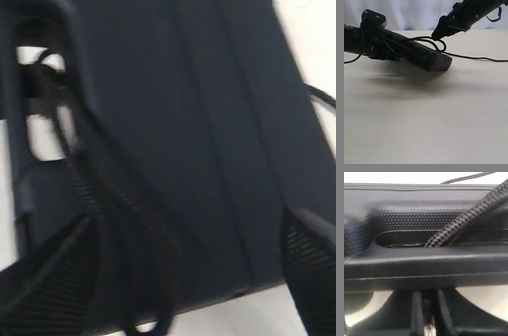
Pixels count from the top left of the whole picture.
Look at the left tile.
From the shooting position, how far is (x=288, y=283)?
0.353 feet

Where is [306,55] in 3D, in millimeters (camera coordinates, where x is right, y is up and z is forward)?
(119, 97, 292)

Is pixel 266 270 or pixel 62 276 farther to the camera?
pixel 266 270

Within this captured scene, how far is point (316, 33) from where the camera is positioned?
0.964ft

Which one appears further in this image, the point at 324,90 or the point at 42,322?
the point at 324,90

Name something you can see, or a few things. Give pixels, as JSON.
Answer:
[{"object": "case", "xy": [217, 126]}]

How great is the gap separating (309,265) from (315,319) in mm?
13

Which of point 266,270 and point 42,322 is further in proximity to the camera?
point 266,270

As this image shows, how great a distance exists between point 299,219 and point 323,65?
0.23 meters

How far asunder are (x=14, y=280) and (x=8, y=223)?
292 millimetres

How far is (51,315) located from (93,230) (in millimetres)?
37

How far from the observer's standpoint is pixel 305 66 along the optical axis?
11.43 inches

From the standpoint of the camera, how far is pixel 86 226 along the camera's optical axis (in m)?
0.10

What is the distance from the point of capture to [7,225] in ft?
1.11

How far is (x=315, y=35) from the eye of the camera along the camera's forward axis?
0.963ft

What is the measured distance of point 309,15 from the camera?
0.30 metres

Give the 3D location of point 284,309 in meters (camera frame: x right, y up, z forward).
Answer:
(0.084, -0.102, 0.254)

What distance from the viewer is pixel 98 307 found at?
13.6 cm
